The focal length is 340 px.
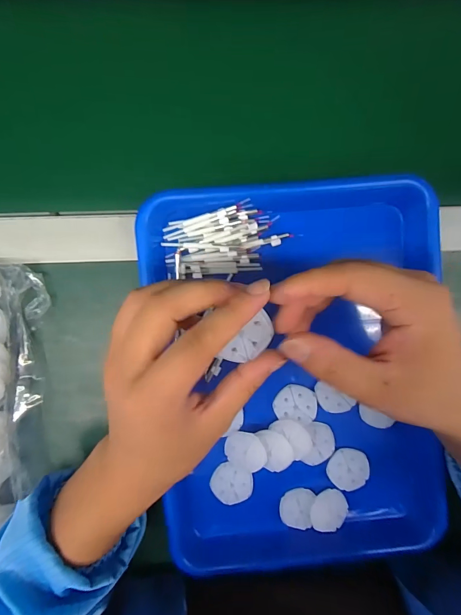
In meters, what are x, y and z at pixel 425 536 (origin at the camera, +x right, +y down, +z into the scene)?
(0.173, 0.203, 0.296)

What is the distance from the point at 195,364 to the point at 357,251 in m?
0.200

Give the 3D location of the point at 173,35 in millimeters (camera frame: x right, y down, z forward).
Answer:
(-107, -513, 645)

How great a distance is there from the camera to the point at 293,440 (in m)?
0.293

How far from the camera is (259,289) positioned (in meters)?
0.182

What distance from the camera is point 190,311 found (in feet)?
0.622

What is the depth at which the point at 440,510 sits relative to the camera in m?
0.296

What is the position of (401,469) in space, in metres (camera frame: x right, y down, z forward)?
(0.157, 0.149, 0.308)

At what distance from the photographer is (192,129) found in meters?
0.726

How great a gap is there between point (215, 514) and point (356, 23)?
816 millimetres

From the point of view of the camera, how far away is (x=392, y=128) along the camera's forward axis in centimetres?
74.7

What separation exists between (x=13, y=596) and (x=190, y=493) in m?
0.138

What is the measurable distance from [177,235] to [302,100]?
59.8 cm

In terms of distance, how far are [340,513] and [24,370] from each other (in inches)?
12.32

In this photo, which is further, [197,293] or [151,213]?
[151,213]

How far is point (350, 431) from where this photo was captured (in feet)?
1.016

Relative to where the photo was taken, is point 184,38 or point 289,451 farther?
point 184,38

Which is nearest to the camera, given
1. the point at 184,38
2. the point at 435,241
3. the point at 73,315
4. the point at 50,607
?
the point at 50,607

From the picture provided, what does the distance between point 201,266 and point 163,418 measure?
14.5cm

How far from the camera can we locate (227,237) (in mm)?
292

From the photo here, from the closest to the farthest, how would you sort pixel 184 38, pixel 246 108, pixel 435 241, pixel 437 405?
1. pixel 437 405
2. pixel 435 241
3. pixel 184 38
4. pixel 246 108

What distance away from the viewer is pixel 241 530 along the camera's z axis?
0.310 metres
